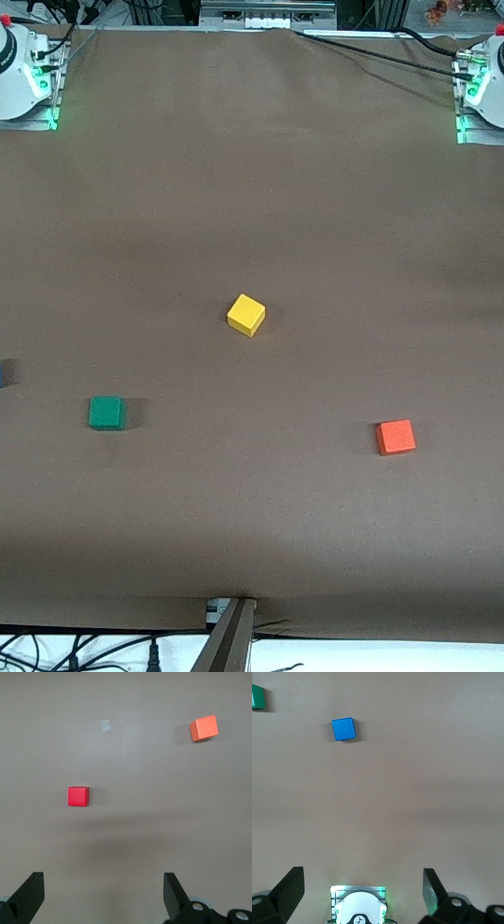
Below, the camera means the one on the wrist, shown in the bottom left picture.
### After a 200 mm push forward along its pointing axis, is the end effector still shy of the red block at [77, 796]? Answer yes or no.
yes

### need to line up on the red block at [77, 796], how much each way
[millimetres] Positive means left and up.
(+93, +40)

